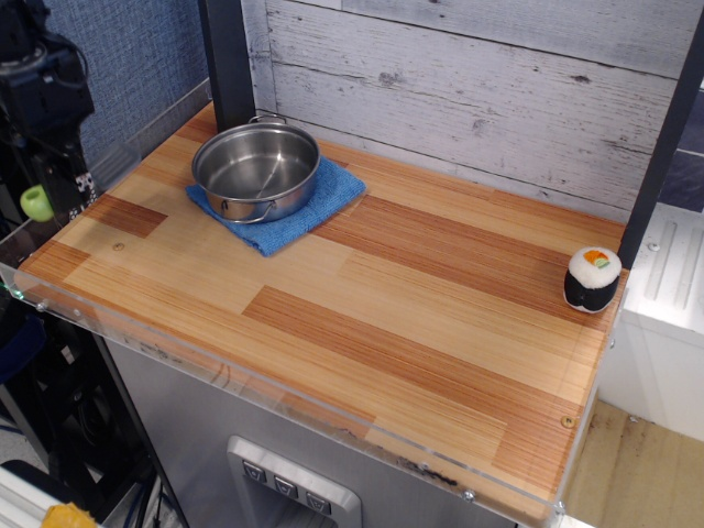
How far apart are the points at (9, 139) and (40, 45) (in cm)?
7.5
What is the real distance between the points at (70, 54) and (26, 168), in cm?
9.4
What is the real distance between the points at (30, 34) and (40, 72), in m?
0.022
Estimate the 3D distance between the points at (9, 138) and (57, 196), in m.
0.052
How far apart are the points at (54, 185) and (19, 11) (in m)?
0.108
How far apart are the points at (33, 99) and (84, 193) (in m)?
0.077
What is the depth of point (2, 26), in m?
0.382
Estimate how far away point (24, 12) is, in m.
0.390
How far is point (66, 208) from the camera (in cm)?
46.5
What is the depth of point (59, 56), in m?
0.411
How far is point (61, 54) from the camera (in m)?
0.411
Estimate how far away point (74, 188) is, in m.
0.461
